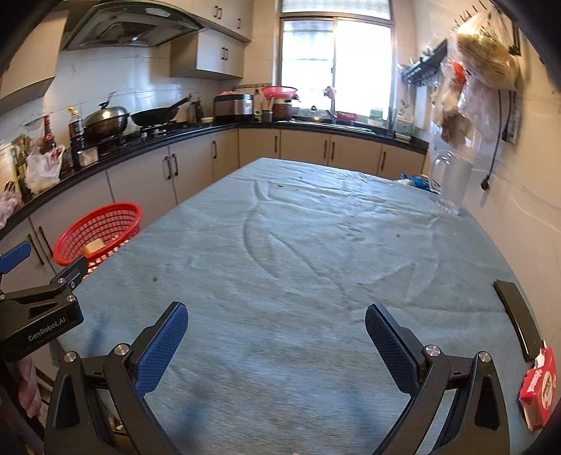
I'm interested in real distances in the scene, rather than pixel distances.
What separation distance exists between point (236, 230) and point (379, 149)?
1.380 metres

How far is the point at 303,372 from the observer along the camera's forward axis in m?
0.143

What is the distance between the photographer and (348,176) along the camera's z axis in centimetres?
55.8

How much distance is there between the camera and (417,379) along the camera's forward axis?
5.2cm

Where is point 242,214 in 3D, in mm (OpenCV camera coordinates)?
(-55, -46, 349)

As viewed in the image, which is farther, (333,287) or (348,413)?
(333,287)

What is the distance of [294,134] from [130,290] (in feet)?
4.966

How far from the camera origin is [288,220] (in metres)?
0.339

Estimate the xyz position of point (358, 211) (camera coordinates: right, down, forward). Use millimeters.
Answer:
(155, -58, 383)

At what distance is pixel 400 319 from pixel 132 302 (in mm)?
281

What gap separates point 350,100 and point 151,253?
2078 mm

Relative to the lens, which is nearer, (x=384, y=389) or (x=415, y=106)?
(x=384, y=389)

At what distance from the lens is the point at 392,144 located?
121.4 cm

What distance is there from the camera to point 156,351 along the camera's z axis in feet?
0.226

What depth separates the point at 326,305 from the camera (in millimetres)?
204

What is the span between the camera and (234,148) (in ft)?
5.119

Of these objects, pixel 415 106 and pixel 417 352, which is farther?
pixel 415 106

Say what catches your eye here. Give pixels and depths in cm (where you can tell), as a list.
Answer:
- glass pitcher [452,182]
- blue bag [416,182]: 81.4 cm
- black bar [513,322]
- table [315,252]: 27.4 cm
